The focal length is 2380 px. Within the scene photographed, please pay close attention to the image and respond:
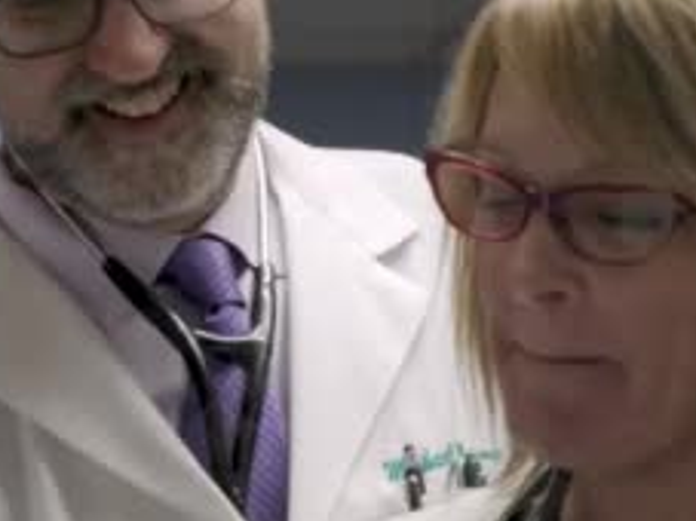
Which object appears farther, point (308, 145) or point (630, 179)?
point (308, 145)

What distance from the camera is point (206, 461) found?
1.38 m

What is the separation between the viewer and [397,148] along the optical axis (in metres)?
1.53

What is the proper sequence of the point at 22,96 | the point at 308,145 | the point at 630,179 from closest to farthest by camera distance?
the point at 630,179, the point at 22,96, the point at 308,145

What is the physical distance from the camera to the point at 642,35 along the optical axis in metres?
0.92

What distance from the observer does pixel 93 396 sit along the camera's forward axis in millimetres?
1389

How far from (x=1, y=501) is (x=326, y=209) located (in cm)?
30

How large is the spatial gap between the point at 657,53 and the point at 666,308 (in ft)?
0.32

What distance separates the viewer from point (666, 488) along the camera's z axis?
96 cm

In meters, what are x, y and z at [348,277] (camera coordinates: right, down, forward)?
(0.00, 0.01, 1.46)

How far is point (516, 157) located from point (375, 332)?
0.51m

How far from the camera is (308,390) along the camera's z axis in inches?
55.0

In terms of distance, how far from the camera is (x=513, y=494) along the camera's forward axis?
1.05 metres

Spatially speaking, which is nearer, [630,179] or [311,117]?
[630,179]

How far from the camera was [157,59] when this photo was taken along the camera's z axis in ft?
4.21

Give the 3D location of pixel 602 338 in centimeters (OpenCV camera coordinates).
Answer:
(10, 3, 93)

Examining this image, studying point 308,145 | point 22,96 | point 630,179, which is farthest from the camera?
point 308,145

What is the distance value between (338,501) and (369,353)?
11 centimetres

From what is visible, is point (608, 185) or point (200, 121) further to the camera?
point (200, 121)

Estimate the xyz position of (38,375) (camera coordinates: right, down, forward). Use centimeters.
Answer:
(-18, 7, 141)

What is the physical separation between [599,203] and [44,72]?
17.4 inches

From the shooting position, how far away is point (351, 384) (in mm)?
1405

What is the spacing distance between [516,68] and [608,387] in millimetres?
130
